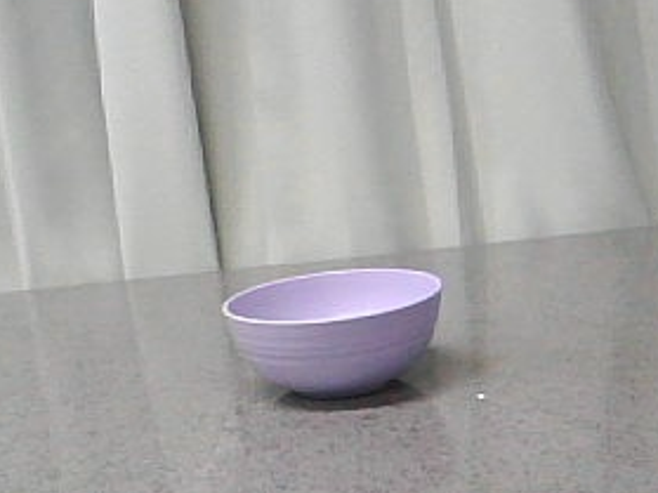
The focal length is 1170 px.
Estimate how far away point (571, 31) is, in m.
1.082
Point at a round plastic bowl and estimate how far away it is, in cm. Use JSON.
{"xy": [329, 331], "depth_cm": 65.0}
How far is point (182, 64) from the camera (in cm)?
108.9
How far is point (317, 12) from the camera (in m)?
1.095
